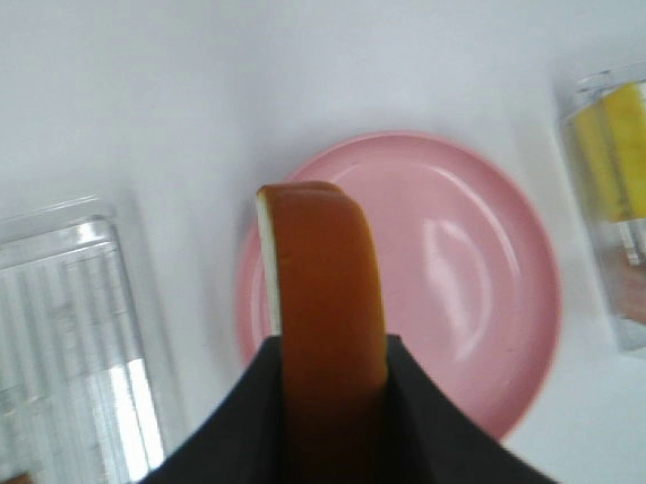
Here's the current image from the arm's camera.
Question: Assess if point (619, 45) is at a larger distance from the camera than point (313, 174). Reply YES or NO.
Answer: YES

Question: Which is further off, point (286, 7) or point (310, 216)?
Answer: Point (286, 7)

Question: depth of point (16, 480)
Round it.
Answer: About 12 inches

Question: Give the depth of point (480, 344) relative to the camera. Round it.
Answer: About 15 inches

Question: what is distance of point (593, 444) to the camera
Round it.
Answer: About 15 inches

Question: How far do you reckon point (619, 45) is from point (310, 216)? Round it.
Answer: About 17 inches

